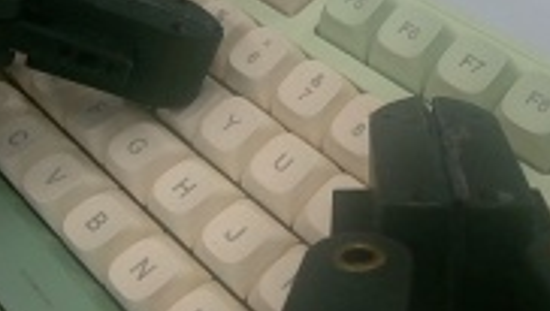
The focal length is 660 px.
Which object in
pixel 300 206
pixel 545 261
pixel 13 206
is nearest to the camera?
pixel 545 261

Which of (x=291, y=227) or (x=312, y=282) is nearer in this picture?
(x=312, y=282)

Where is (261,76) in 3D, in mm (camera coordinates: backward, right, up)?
(-168, -3, 20)

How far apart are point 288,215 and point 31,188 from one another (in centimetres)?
6.4

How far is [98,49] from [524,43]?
128 mm

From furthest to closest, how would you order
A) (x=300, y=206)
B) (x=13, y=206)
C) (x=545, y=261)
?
(x=13, y=206) → (x=300, y=206) → (x=545, y=261)

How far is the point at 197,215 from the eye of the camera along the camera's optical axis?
153 millimetres

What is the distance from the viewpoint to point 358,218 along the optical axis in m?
0.088

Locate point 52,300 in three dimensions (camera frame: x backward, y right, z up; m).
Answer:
(-0.151, -0.047, -0.031)

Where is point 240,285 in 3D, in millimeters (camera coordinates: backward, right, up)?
(-143, -7, -28)

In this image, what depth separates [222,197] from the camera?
0.155 m

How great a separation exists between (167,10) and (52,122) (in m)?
0.052

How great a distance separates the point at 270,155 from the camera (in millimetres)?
157

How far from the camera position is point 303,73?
0.164m

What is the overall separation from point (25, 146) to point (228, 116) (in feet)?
0.173

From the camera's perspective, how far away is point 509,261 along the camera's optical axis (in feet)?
0.245

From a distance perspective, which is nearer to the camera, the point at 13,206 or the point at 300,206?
the point at 300,206

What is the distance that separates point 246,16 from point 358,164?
0.193 ft

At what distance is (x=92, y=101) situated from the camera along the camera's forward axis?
7.17 inches

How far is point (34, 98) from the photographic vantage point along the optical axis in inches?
7.56

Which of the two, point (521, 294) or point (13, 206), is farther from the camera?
point (13, 206)

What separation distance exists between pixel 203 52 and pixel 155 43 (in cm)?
1.1

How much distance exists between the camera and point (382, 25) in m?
0.165
